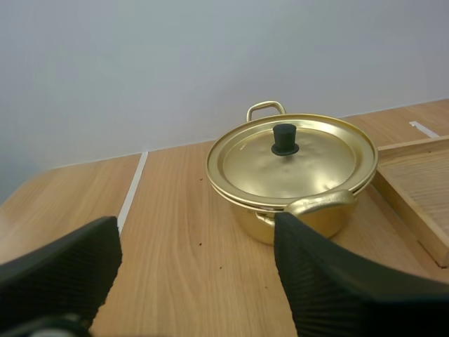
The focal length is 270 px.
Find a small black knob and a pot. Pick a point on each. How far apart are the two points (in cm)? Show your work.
Small black knob: at (284, 147), depth ≈ 27.2 cm
Pot: at (304, 165), depth ≈ 25.6 cm
Offset in the image plane ≈ 2.4 cm
Depth offset = 27.2 - 25.6 = 1.6 cm
Distance = √(offset in the image plane² + depth offset²) = √(2.4² + 1.6²) = 2.9 cm
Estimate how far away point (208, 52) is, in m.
0.414
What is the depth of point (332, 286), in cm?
6.7
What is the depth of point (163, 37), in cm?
40.0
